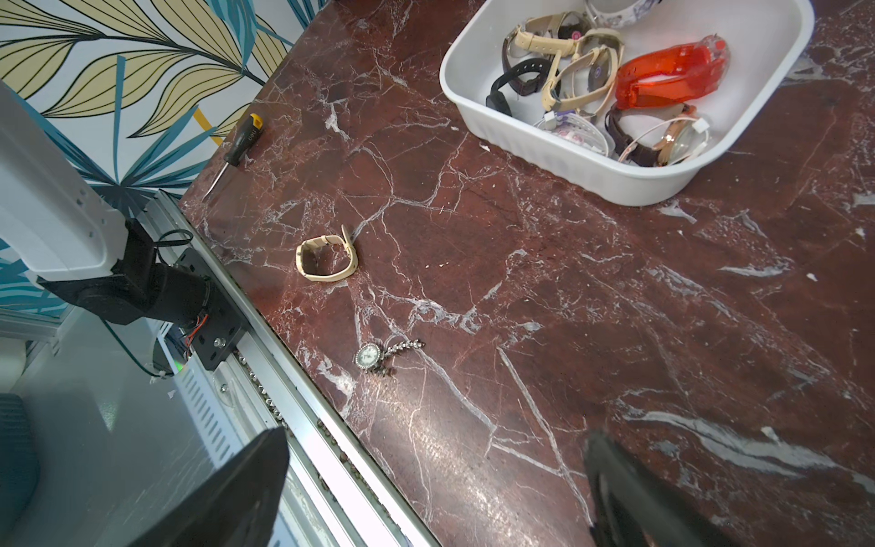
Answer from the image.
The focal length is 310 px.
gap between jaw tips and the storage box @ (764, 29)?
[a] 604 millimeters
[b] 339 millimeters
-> [b] 339 millimeters
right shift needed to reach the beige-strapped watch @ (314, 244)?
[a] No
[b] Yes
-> [a] No
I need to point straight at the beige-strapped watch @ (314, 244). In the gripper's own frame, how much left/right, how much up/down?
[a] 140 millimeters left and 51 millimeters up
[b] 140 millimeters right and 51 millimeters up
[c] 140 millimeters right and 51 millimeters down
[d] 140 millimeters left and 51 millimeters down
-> [d] 140 millimeters left and 51 millimeters down
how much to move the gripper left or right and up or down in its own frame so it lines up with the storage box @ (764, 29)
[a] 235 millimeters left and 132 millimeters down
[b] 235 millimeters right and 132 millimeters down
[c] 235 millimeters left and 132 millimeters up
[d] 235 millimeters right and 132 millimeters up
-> [d] 235 millimeters right and 132 millimeters up
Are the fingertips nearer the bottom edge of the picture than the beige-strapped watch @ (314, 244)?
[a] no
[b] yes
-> [b] yes
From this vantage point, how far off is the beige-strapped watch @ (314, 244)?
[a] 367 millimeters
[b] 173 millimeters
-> [a] 367 millimeters
